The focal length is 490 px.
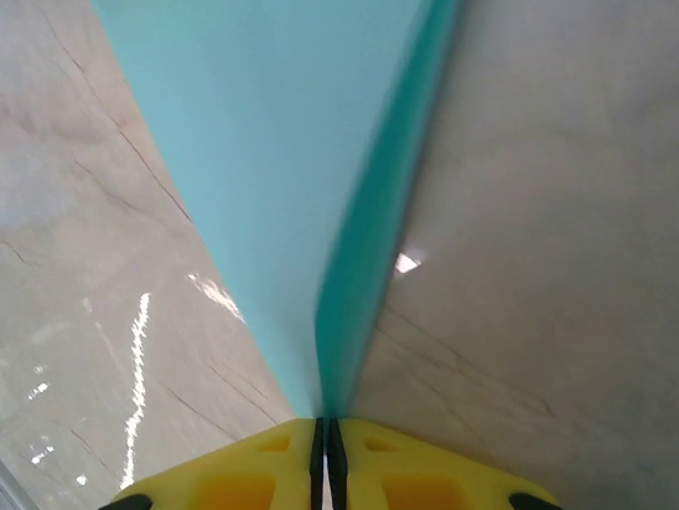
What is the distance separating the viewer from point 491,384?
7.1cm

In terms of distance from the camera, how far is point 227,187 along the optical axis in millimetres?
86

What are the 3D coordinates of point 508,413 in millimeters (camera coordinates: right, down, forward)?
(25, 23, 71)

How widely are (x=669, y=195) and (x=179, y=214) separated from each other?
81 mm

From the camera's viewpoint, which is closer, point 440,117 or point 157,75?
point 440,117

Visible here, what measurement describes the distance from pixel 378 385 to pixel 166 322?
5.6 cm

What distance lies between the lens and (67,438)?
6.94 inches

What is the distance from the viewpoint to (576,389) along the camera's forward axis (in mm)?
64

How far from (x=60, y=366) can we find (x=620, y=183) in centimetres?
16.8

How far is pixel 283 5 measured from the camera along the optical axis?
0.067 m

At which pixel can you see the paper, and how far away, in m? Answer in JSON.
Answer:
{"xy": [265, 109], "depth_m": 0.075}

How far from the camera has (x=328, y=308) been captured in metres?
0.081

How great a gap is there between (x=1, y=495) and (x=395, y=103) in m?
0.322

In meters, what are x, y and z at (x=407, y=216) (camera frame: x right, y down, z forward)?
(0.010, -0.005, 0.070)

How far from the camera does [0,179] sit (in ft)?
0.450

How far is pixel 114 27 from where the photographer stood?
90 millimetres

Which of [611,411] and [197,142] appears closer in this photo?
[611,411]
